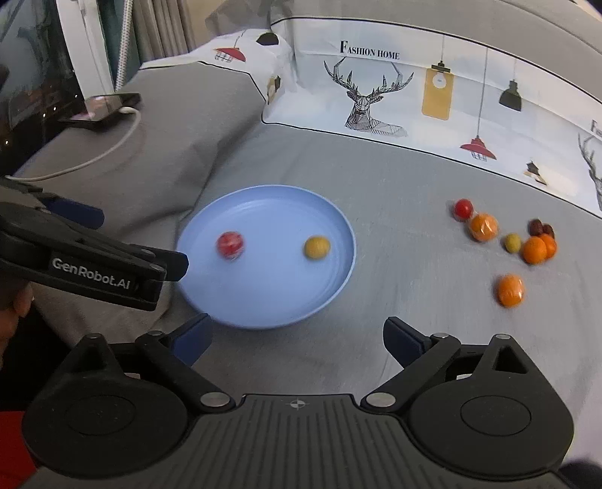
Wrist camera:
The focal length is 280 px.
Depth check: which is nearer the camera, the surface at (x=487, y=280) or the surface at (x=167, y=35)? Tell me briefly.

That would be the surface at (x=487, y=280).

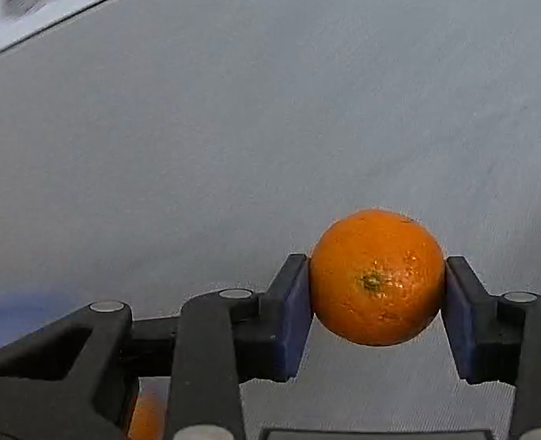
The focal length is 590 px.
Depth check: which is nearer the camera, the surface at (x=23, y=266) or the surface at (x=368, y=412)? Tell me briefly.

That would be the surface at (x=368, y=412).

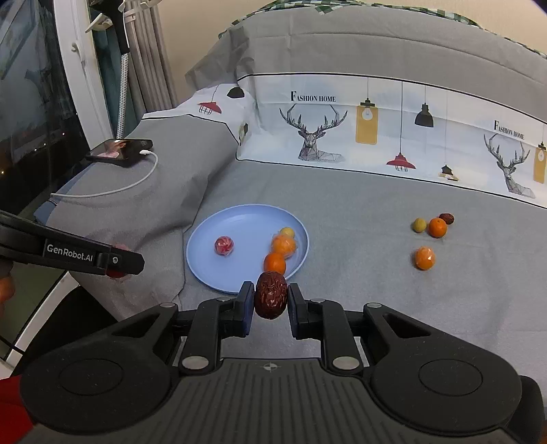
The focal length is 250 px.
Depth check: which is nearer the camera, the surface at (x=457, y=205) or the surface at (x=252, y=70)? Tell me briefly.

That would be the surface at (x=457, y=205).

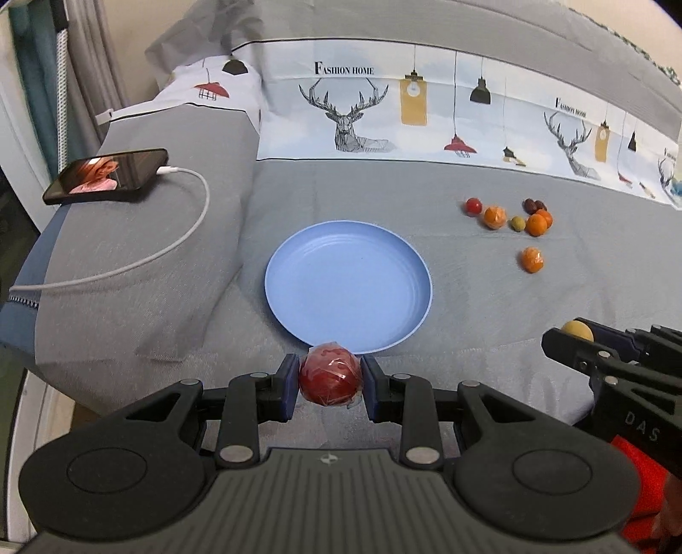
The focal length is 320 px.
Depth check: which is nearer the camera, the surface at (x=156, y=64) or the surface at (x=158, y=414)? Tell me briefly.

That would be the surface at (x=158, y=414).

